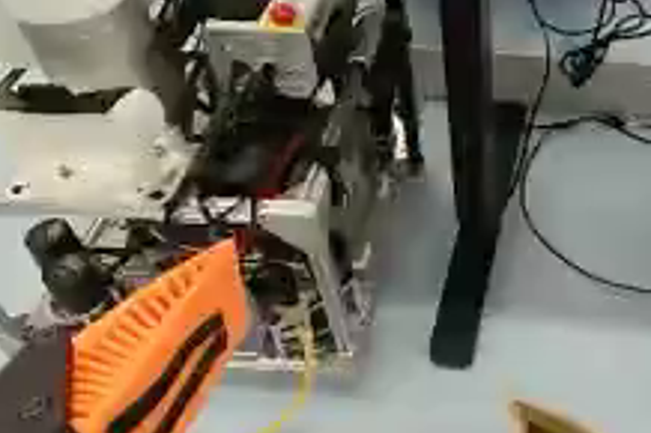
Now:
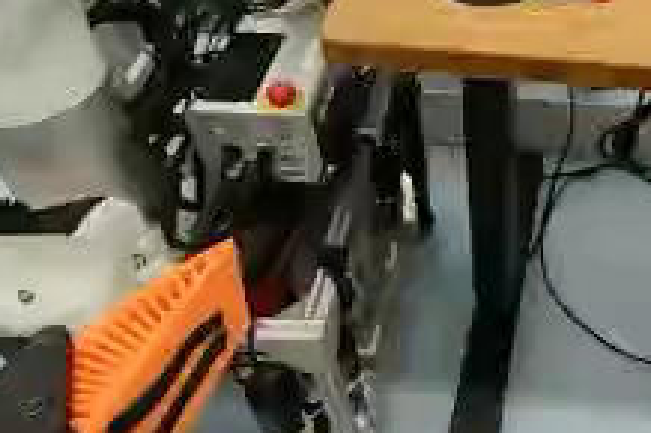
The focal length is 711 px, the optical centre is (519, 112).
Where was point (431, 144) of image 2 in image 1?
[421, 98]
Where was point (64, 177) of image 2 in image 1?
[99, 71]
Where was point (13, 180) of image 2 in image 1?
[56, 72]
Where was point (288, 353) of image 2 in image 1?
[286, 229]
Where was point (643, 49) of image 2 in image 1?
out of view
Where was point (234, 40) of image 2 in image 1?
out of view
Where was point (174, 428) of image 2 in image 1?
on the gripper
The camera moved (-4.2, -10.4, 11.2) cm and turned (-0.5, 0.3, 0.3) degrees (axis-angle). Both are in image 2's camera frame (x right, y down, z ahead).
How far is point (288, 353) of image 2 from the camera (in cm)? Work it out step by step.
Match in image 1: (286, 229)
Lens distortion: small
Corrected for the turn = (286, 229) rotated by (0.5, -0.3, -0.3) degrees = (283, 224)
Parallax in y = 224 − 353 = -129 px
Pixels from centre = 224 − 112 = 112 px
Depth = (focal length × move down − pixels from centre × move ahead) / parallax = (711 × (-10.4) − 112 × 11.2) / (-129) = (-7394.4 − 1254.4) / (-129) = -8648.8 / (-129) = 67.0 cm
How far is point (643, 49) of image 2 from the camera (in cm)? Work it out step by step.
Match in image 1: out of view, so can't triangulate
Depth ≈ 50.9 cm
